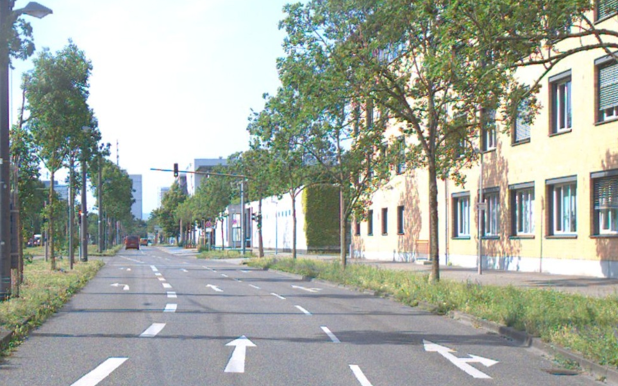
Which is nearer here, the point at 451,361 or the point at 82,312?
the point at 451,361

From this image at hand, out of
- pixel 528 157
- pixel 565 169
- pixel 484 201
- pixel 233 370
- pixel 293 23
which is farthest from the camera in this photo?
pixel 484 201

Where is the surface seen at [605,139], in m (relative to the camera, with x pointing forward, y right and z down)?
(34.58, 9.47, -1.63)

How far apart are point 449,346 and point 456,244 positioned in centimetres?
3344

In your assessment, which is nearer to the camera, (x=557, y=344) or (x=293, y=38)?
(x=557, y=344)

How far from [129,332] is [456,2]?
7.50 meters

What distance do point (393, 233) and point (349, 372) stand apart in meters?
48.8

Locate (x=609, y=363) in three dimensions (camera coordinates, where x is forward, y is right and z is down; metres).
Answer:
(13.23, 3.71, 2.03)

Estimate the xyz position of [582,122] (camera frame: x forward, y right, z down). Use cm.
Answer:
(3629, 918, -225)

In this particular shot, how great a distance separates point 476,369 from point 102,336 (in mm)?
6347

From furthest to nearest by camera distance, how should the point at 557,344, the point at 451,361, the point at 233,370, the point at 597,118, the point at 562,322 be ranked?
1. the point at 597,118
2. the point at 562,322
3. the point at 557,344
4. the point at 451,361
5. the point at 233,370

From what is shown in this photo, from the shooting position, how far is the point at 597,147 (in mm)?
35128

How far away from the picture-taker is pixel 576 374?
13.5 meters

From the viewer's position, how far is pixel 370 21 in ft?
96.3

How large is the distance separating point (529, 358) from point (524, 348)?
1362mm

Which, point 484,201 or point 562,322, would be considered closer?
point 562,322

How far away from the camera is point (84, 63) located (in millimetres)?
30107

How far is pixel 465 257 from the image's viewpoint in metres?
48.4

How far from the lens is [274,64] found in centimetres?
2994

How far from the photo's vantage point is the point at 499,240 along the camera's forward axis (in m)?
44.0

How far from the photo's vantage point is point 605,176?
34.6 m

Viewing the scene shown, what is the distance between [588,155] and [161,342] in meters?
23.3

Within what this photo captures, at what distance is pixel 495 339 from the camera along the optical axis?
1779 centimetres
